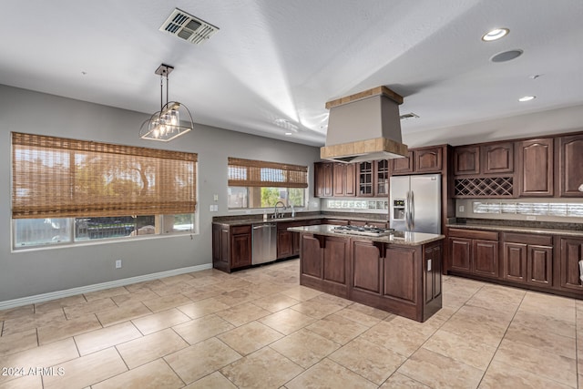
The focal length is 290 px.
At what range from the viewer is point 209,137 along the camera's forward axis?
5.54m

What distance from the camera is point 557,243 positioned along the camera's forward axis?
4.06 meters

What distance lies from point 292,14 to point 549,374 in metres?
3.52

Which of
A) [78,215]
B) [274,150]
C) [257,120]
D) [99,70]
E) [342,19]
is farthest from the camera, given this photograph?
[274,150]

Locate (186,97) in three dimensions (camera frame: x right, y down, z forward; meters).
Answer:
(-1.47, -1.35, 3.99)

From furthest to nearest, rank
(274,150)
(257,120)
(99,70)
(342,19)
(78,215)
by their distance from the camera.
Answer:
(274,150)
(257,120)
(78,215)
(99,70)
(342,19)

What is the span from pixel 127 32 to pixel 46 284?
140 inches

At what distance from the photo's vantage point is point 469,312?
3547mm

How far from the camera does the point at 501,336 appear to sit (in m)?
2.93

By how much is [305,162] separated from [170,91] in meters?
4.26

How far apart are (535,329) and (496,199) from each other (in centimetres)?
262

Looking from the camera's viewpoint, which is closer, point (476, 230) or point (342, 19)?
point (342, 19)

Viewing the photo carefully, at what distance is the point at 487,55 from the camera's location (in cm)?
276

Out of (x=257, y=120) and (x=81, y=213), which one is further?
(x=257, y=120)

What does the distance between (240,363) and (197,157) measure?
3.85 m

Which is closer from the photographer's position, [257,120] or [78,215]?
[78,215]

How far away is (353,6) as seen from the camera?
2.07m

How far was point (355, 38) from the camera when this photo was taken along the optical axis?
2.47m

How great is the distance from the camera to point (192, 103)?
4.22 metres

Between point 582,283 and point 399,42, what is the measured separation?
414 cm

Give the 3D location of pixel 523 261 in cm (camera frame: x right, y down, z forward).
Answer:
(351, 102, 434)

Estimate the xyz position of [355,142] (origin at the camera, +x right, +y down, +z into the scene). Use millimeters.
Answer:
(817, -661, 3639)

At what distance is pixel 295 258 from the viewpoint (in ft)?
21.2
